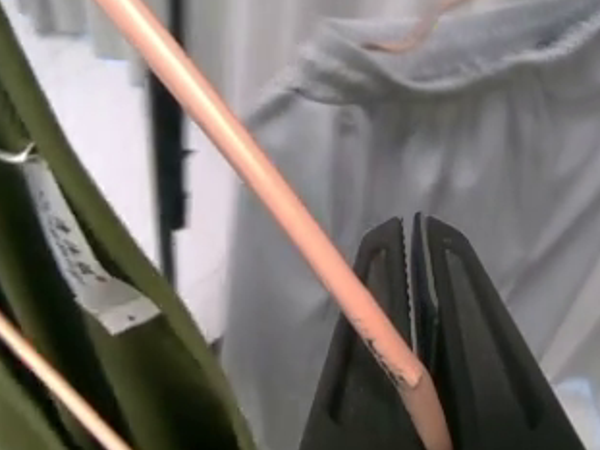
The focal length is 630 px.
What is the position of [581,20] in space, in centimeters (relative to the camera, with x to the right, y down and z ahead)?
(19.3, -14.0, 41.4)

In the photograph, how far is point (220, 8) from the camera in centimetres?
150.6

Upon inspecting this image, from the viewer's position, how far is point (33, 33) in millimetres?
1963

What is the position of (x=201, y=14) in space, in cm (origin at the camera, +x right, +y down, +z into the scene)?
(-23.3, -50.7, 154.7)

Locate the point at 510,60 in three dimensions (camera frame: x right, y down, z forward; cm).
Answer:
(14.3, -11.1, 41.4)

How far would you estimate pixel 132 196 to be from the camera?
1546mm

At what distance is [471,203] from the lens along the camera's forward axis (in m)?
0.494

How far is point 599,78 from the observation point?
44.0 cm

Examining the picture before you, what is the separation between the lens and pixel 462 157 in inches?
18.16

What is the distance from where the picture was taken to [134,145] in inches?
65.79

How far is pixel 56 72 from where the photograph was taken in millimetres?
1841

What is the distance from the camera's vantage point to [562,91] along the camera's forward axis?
44.5 cm
